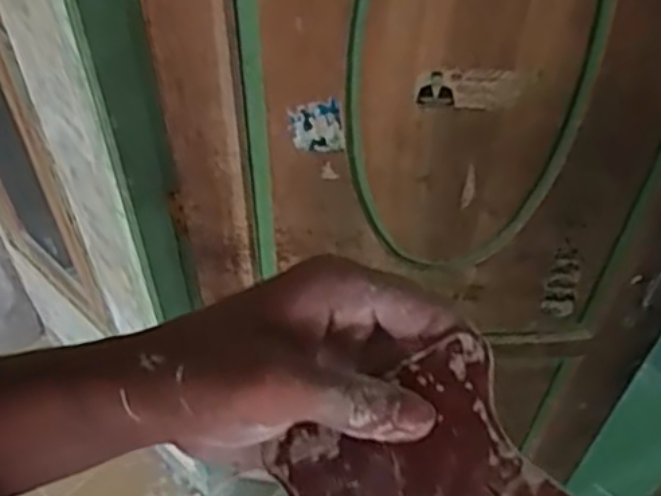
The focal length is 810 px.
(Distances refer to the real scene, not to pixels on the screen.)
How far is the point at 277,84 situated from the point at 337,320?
78.1cm

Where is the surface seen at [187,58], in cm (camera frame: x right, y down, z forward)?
(-17.5, -22.8, 99.6)

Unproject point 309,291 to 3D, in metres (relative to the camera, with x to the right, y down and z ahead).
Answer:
(-0.007, 0.015, 0.274)

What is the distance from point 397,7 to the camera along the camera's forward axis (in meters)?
0.915

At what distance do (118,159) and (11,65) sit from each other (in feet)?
0.682

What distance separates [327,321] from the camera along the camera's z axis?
0.274 m

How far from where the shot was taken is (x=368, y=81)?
996 millimetres

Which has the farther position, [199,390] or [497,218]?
[497,218]

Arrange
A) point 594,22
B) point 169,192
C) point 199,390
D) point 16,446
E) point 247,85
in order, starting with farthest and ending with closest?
1. point 169,192
2. point 247,85
3. point 594,22
4. point 16,446
5. point 199,390

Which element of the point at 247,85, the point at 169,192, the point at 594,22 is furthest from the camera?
the point at 169,192

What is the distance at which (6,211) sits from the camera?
66.74 inches

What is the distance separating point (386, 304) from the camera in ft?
0.902

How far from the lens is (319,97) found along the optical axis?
3.339 ft

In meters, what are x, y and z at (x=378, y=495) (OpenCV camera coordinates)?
(0.016, 0.084, 0.268)

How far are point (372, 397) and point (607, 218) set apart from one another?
0.935 meters

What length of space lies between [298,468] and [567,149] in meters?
0.860

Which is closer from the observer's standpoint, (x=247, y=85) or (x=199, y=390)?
(x=199, y=390)

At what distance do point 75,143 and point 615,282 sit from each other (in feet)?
2.650

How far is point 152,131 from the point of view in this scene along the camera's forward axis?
1.077 m

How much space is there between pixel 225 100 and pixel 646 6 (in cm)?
49.8

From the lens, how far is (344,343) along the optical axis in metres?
0.282

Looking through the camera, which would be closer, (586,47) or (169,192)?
(586,47)

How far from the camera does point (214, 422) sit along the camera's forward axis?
0.857 feet
